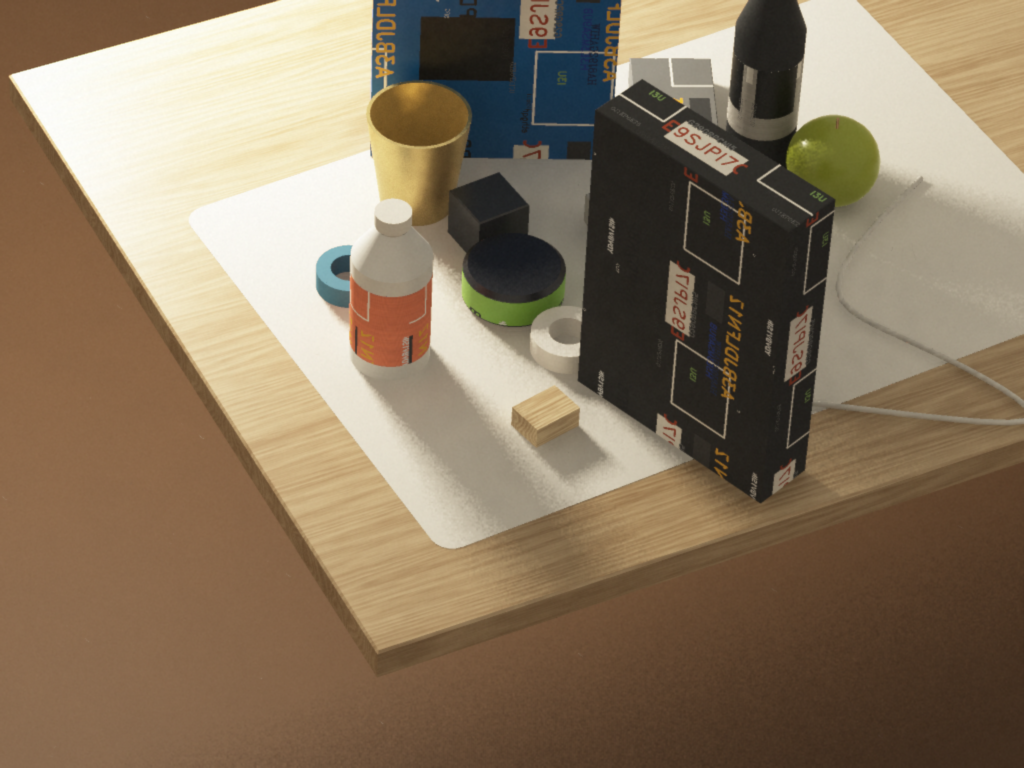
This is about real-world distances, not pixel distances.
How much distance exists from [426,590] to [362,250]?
29.0 centimetres

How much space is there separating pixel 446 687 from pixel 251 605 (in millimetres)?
212

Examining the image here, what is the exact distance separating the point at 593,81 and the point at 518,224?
0.146 m

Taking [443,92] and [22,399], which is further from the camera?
[22,399]

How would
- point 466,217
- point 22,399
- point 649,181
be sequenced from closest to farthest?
point 649,181
point 466,217
point 22,399

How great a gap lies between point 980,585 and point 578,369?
0.861 metres

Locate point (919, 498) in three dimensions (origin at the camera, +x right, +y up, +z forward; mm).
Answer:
(400, -112, 4602)

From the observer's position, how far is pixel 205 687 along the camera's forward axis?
14.382 ft

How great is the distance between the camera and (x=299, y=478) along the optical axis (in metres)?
3.700

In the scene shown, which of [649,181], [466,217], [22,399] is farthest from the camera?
[22,399]

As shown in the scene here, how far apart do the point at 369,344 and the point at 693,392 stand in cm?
27.1

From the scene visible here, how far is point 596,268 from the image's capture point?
3.696 metres

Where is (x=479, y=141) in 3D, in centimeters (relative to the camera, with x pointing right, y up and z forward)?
(-2.8, 20.6, 397.5)

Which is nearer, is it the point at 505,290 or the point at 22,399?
the point at 505,290

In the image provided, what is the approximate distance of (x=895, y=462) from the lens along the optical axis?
3.739 metres

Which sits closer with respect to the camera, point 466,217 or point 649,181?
point 649,181

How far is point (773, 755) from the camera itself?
4348 millimetres

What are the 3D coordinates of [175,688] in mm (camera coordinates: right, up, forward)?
(-314, -285, 4381)

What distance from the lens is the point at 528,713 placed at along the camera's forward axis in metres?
4.375

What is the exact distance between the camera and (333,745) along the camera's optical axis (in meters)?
4.337

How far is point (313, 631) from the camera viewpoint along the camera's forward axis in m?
4.441

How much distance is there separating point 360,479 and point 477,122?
0.403 meters

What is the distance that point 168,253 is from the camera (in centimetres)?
388.7
